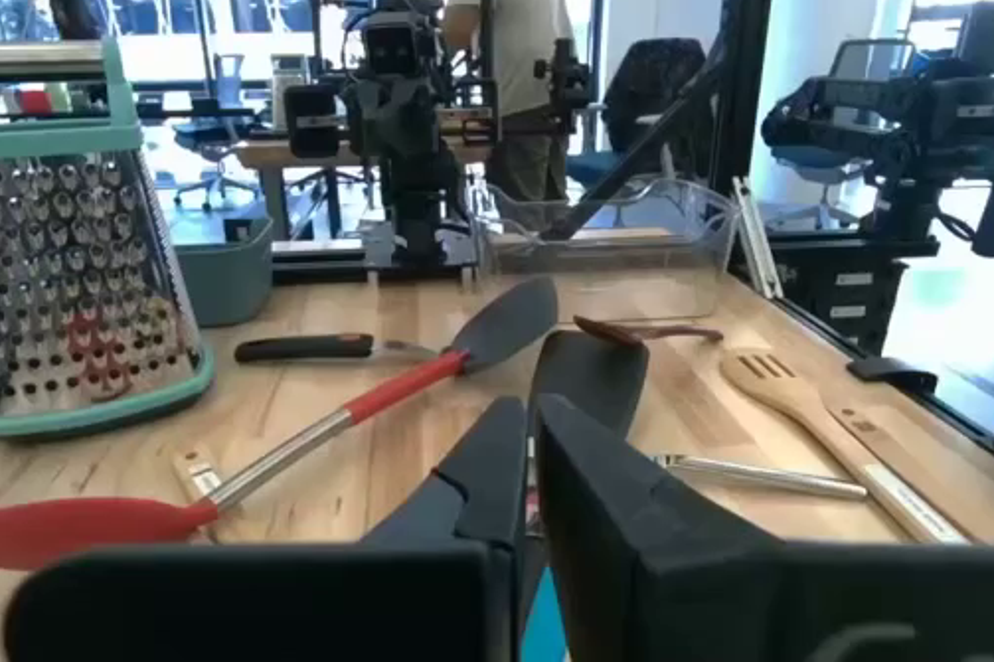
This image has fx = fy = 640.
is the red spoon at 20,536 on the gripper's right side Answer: no
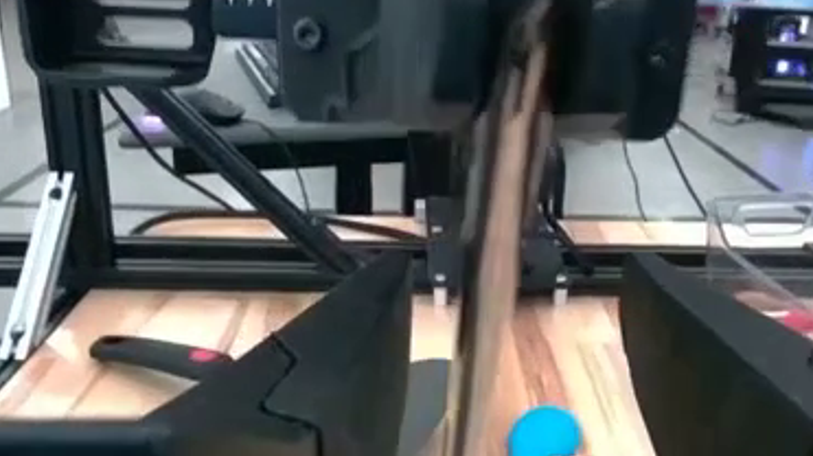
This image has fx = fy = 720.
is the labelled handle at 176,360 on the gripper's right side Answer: no
